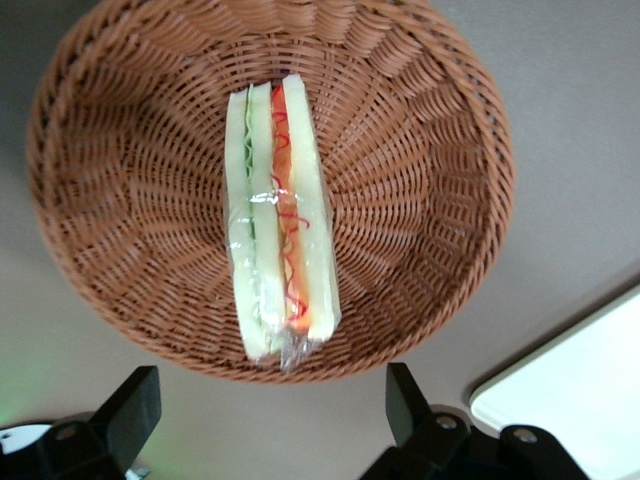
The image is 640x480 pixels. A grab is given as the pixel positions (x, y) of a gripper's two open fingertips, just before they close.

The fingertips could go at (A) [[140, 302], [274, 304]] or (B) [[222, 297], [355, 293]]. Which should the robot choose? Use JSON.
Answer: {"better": "B", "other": "finger_hits_object"}

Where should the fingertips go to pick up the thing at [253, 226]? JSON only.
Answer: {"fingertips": [[215, 268], [348, 262]]}

